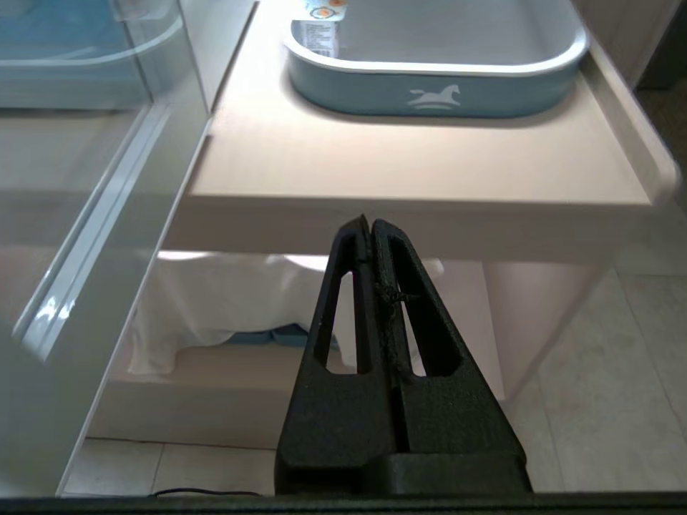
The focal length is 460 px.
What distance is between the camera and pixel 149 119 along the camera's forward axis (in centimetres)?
40.7

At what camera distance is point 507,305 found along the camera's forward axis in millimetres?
830

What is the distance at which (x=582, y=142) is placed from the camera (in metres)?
0.493

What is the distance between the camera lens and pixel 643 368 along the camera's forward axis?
1.289m

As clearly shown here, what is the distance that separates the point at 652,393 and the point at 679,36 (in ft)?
5.201

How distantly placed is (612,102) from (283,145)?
1.172 ft

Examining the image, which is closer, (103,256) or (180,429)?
(103,256)

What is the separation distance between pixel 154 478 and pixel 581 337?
3.962 feet

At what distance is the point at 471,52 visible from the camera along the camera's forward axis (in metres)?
0.606

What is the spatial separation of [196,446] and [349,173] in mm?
977

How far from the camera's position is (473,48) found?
61.1 centimetres

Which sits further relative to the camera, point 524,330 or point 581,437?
point 581,437

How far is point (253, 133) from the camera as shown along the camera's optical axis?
50.4 cm

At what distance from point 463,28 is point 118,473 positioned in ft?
4.000

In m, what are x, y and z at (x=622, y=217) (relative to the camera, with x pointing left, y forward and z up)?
(-0.269, 0.454, 0.038)

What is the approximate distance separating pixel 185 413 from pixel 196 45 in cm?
77.0

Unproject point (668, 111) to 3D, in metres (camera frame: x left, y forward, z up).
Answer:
(-1.360, 1.970, 0.610)

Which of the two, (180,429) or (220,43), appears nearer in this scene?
(220,43)

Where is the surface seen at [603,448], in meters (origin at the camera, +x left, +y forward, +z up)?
(-0.647, 1.165, -0.475)

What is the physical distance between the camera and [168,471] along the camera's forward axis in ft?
3.716

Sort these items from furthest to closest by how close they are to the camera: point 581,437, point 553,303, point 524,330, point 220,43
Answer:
point 581,437 → point 524,330 → point 553,303 → point 220,43

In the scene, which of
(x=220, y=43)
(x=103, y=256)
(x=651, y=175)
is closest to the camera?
(x=103, y=256)

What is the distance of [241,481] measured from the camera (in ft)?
3.663
